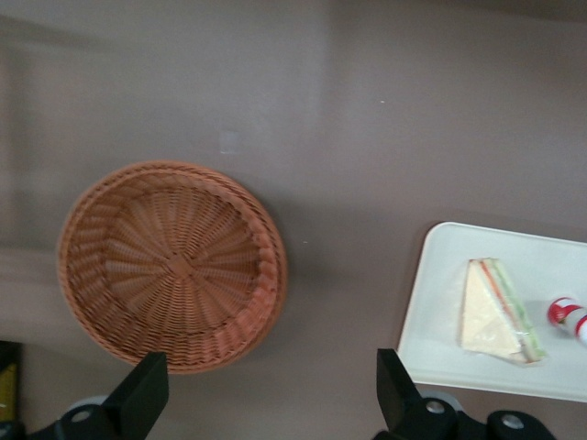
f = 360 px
1. How far from the camera would you say the point at <106, 18> is?
451 millimetres.
2. What is the depth value of the point at <171, 276>?
511 millimetres.
3. Estimate depth: the point at <88, 96>.
469 millimetres.
4. Estimate the distance from the camera to the point at <260, 69>.
473 millimetres.
5. What's the depth of the point at <298, 241> in this frame?
523 millimetres.
6. From this vantage point, how far off is the point at <95, 203>?
448 millimetres.
7. How far into the scene is the point at <214, 374>, counting from the camera?
562 millimetres.
